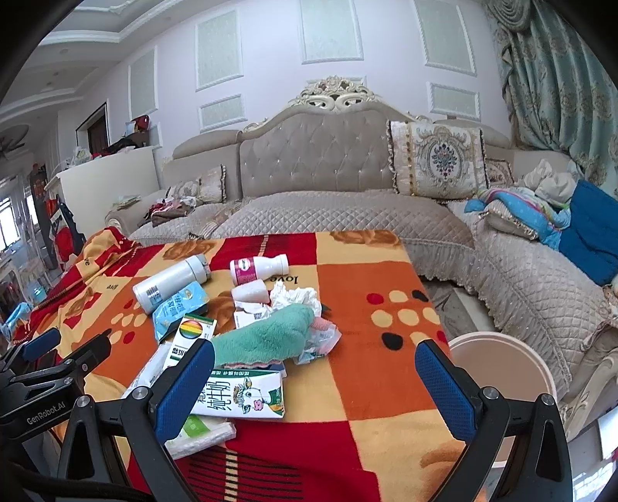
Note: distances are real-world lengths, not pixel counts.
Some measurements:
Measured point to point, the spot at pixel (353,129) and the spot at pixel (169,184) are 5 ft apart.
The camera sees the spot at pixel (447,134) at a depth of 4 ft.
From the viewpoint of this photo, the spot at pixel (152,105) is 5 ft away.
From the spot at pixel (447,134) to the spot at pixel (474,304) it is 3 ft.
